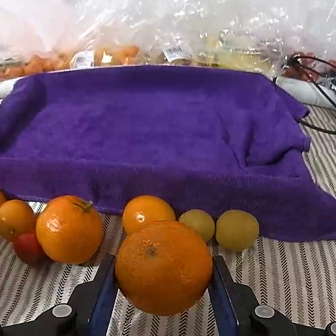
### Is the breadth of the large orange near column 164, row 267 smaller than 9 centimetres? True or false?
true

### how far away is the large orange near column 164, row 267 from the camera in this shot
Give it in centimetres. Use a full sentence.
The z-distance from the camera to the large orange near column 164, row 267 is 9.5 centimetres.

